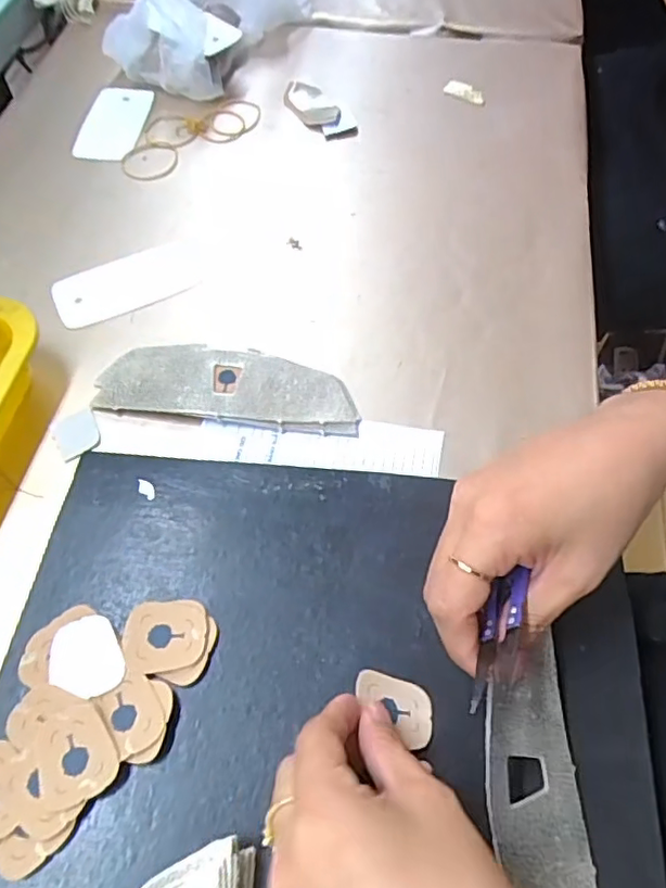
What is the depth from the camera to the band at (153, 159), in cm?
54.4
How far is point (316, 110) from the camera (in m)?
0.574
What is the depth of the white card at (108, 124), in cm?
56.8
